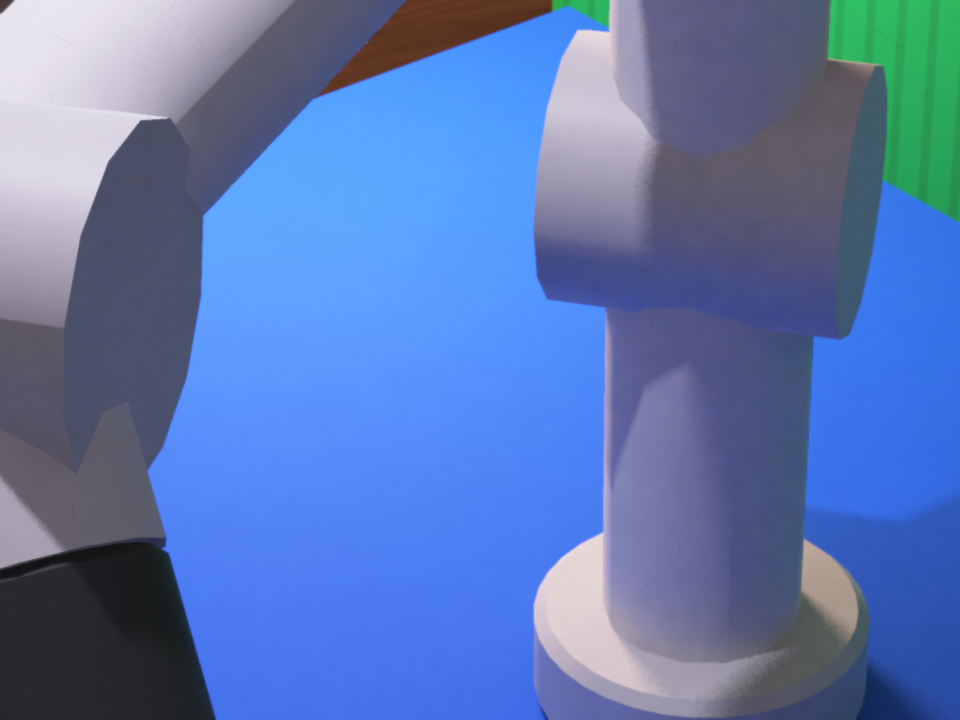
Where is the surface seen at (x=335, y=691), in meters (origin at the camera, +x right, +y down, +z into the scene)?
(-0.050, 0.114, 1.166)

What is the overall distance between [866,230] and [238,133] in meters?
0.339

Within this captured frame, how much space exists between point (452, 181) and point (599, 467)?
0.226 metres

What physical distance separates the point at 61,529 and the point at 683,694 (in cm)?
42.2

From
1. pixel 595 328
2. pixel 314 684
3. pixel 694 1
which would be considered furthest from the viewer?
pixel 595 328

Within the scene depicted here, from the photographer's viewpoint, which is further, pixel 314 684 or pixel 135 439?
pixel 314 684

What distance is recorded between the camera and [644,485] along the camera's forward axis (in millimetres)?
1091

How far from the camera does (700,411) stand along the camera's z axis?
106.7cm

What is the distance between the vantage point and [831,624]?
1137 millimetres

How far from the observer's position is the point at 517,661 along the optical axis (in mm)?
1179

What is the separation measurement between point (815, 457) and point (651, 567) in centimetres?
19.3

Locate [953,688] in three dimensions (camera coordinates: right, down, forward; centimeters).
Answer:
(16.2, 11.2, 116.4)

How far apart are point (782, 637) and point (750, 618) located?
2.1 centimetres

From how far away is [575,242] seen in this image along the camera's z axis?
103.5cm

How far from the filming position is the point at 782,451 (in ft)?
3.563

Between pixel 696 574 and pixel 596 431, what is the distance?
0.204 meters

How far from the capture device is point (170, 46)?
0.766 m

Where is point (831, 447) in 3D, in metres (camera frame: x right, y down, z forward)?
(0.133, 0.033, 1.289)

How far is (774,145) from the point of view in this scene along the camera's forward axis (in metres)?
1.014

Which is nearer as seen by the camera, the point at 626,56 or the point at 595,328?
the point at 626,56

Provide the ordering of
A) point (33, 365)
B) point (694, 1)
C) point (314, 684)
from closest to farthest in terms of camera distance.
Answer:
point (33, 365)
point (694, 1)
point (314, 684)

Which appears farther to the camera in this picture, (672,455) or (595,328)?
(595,328)

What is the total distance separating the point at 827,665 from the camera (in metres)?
1.118
